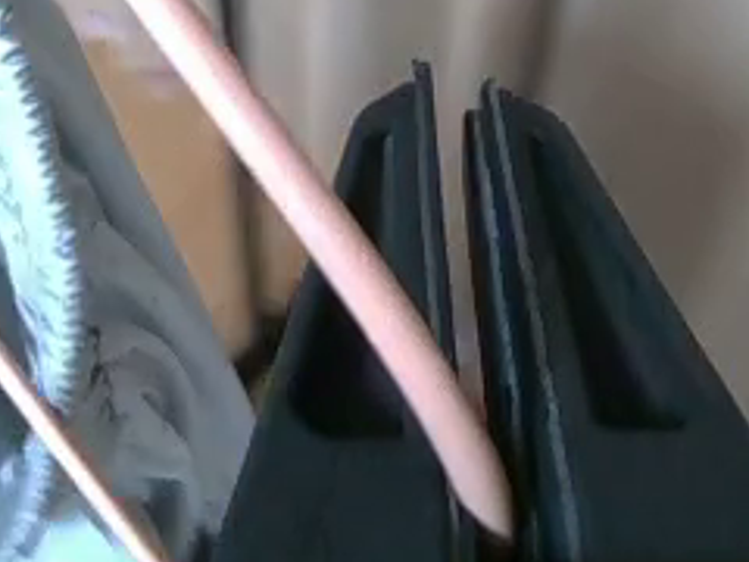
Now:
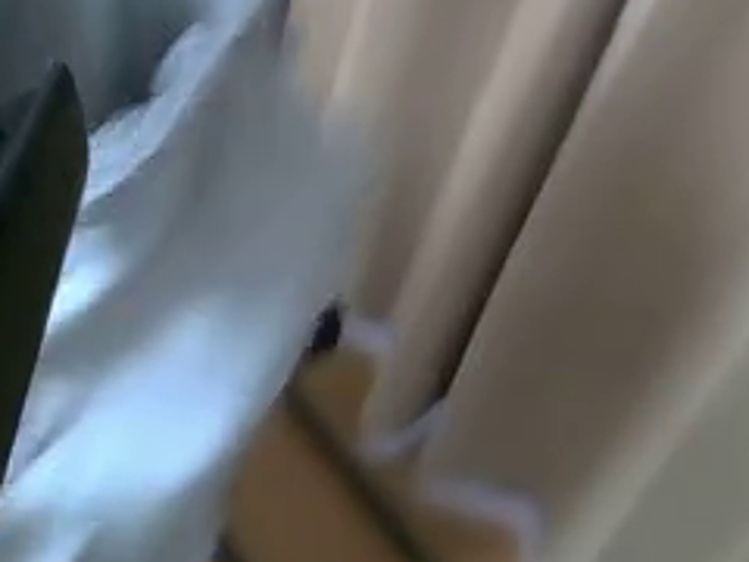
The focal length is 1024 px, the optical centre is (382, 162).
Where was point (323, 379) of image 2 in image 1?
hidden
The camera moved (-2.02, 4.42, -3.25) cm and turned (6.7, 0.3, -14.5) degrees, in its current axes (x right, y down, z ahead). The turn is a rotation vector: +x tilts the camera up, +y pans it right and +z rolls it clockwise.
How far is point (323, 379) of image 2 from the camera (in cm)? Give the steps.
Same point in image 1: hidden, so can't triangulate
Depth ≈ 117.2 cm
